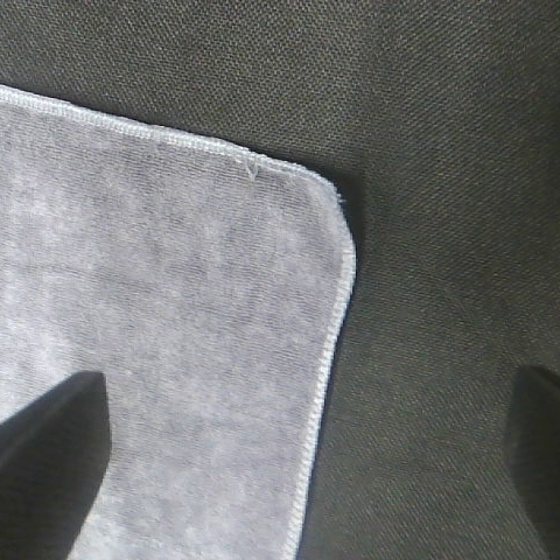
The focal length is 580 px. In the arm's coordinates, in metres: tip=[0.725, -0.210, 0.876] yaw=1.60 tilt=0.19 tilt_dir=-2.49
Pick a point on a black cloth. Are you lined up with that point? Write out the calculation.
Black cloth: at (494, 139)
Where the gripper would land: (332, 271)
Gap right in the image ≈ 0.062 m
Gap up in the image ≈ 0.054 m
Image right, in the arm's axes = (cos(yaw), sin(yaw)) = (cos(1.60), sin(1.60)) = (-0.029, 1.000)
Image up, in the arm's axes = (-sin(yaw), cos(yaw)) = (-1.000, -0.029)
Move = gap right × image right + gap up × image up = 0.062 × (-0.029, 1.000) + 0.054 × (-1.000, -0.029) = (-0.056, 0.060) m
New position = tip + move = (0.725, -0.210) + (-0.056, 0.060) = (0.669, -0.150) m
Distance to move = √((-0.056)² + 0.060²) = 0.082 m
Lined up (within 0.02 m)? 0.082 ≥ 0.02, so no
